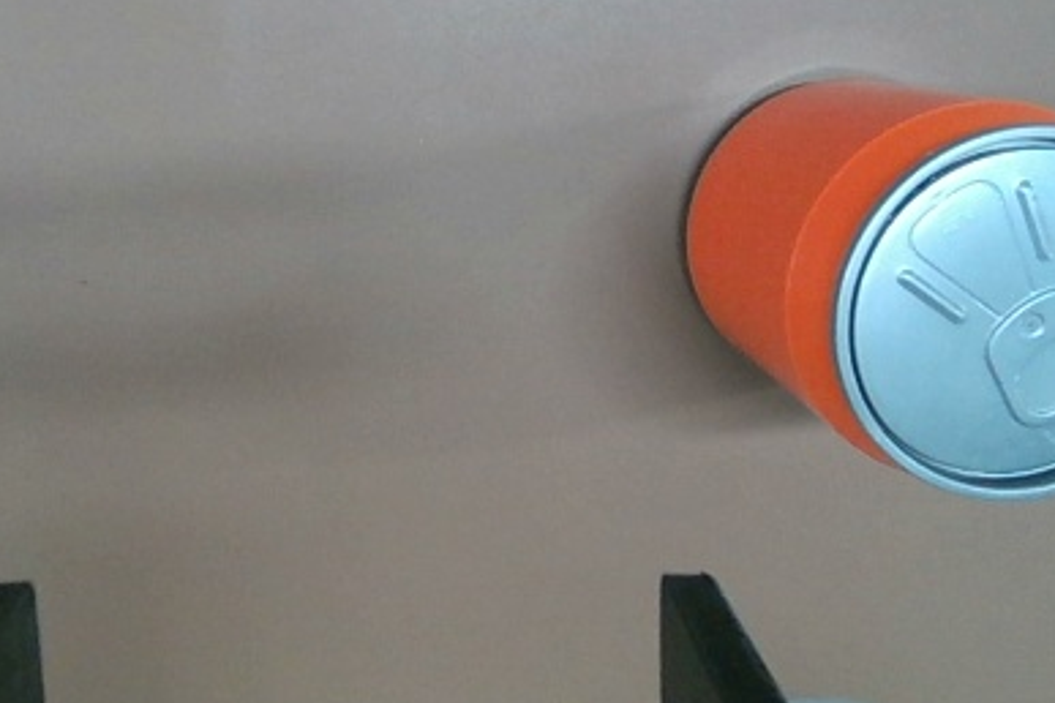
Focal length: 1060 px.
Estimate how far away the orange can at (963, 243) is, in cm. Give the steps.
Real size ≈ 16.4 cm
Endpoints: (862, 447), (1034, 104)
Size in pixels = √((1034 - 862)² + (447 - 104)²) = 384 px
Distance = focal length · real size / size in pixels = 1060 · 16.4 / 384 = 45.3 cm
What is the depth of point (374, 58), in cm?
61.9
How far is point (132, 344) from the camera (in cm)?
64.6
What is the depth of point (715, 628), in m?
0.132
